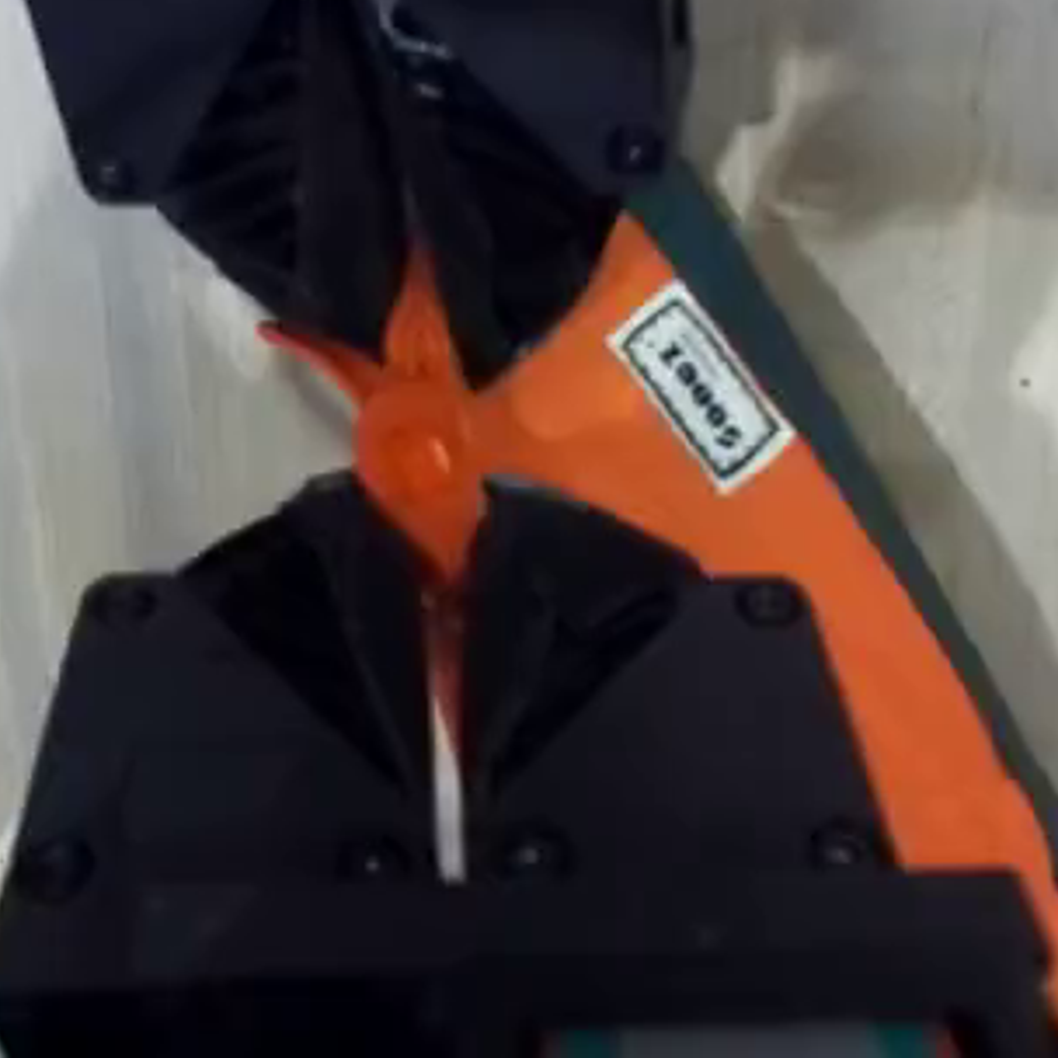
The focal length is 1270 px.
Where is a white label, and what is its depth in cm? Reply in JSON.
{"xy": [673, 349], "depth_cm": 23.3}
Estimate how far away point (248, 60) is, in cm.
17.0
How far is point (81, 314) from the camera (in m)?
0.33
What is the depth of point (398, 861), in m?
0.13
